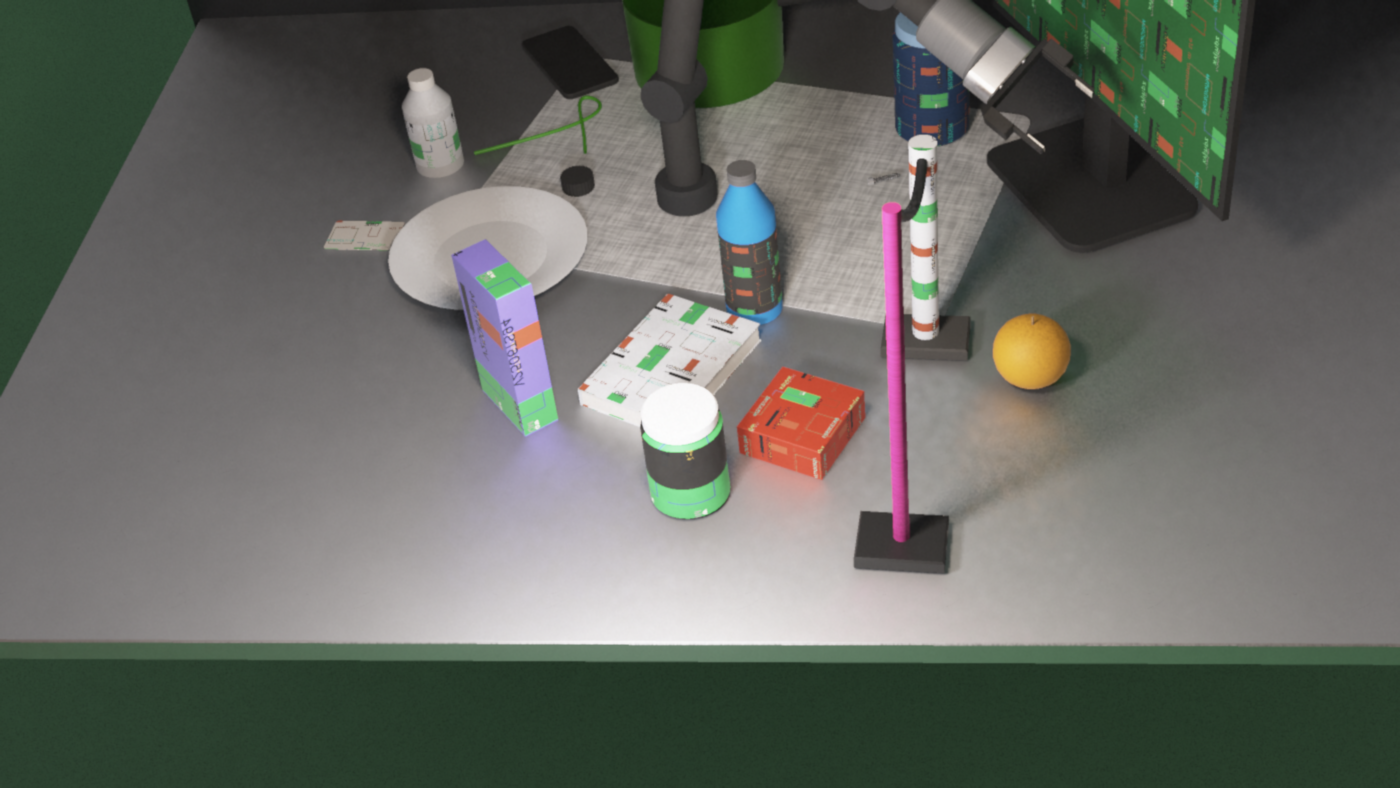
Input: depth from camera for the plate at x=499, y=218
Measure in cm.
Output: Approx. 220 cm
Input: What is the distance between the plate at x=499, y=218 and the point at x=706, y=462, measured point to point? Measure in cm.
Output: Approx. 57 cm
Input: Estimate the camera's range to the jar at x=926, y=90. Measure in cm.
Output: Approx. 217 cm
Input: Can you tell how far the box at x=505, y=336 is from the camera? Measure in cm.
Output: Approx. 183 cm
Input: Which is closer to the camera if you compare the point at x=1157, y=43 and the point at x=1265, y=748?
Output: The point at x=1157, y=43
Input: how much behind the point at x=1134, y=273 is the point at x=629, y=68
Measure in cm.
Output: Approx. 40 cm
